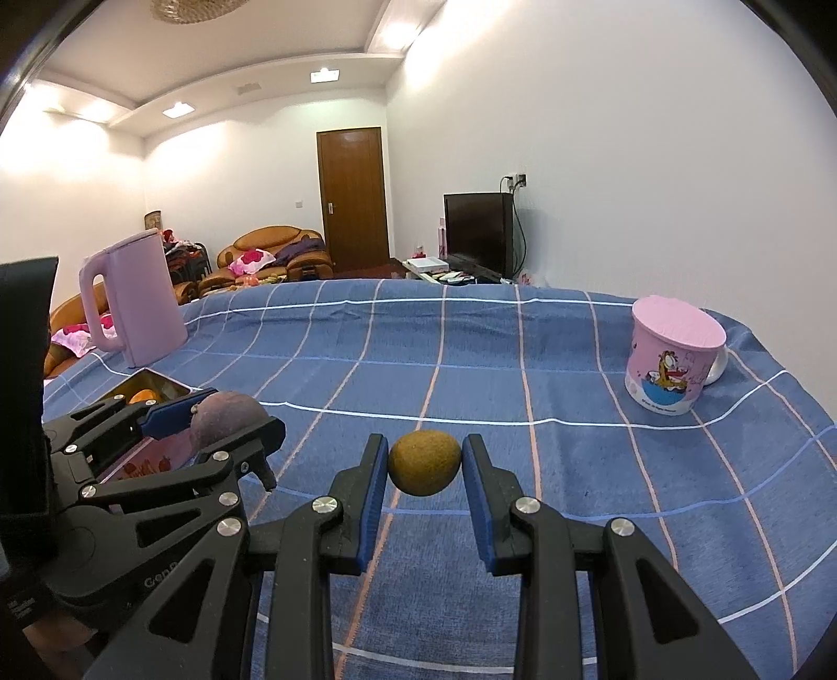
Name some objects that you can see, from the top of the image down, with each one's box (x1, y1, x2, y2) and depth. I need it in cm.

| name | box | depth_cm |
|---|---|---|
| brown wooden door | [318, 128, 390, 272] | 375.5 |
| black television | [444, 192, 515, 280] | 165.5 |
| brown leather sofa | [198, 225, 334, 295] | 314.9 |
| pink floral pillow | [228, 249, 276, 277] | 305.4 |
| white box | [403, 257, 449, 274] | 214.9 |
| pink cup with lid | [625, 296, 726, 415] | 19.9 |

